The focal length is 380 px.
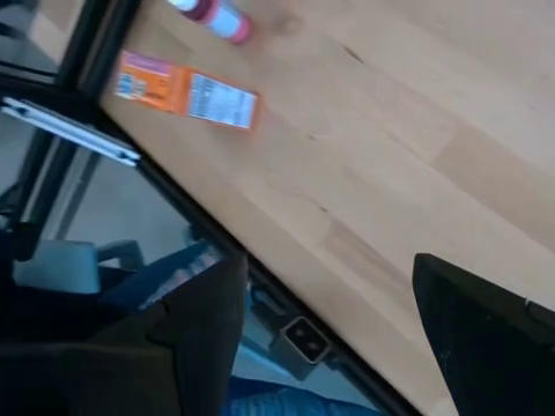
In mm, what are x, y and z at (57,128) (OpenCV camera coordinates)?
(-266, -96, 468)

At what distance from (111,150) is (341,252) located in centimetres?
32.3

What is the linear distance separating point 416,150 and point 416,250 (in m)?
0.091

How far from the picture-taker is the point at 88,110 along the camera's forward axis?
0.527 meters

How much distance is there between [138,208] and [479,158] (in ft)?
5.155

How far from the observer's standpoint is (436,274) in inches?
3.50

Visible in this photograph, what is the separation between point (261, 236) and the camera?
16.56 inches

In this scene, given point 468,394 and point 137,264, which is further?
point 137,264

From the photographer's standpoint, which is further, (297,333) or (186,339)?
(297,333)

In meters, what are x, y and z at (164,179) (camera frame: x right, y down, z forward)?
(-0.142, -0.036, 0.485)

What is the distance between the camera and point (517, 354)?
0.062 meters

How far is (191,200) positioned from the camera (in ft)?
1.542

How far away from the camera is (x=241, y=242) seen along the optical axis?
436mm

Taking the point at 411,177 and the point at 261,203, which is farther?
the point at 261,203

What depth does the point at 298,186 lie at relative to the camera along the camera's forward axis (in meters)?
0.394

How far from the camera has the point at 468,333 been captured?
76 mm

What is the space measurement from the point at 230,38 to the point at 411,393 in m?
0.403
